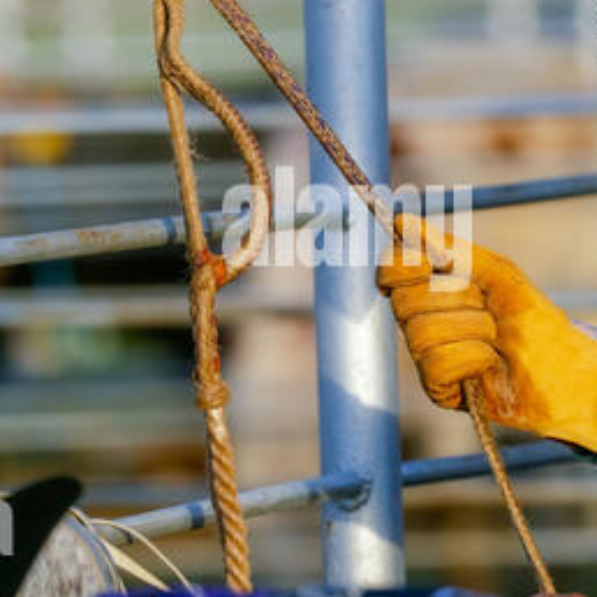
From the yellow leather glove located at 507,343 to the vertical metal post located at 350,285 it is 0.23 m.
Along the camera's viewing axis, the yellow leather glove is 1.91 m out.
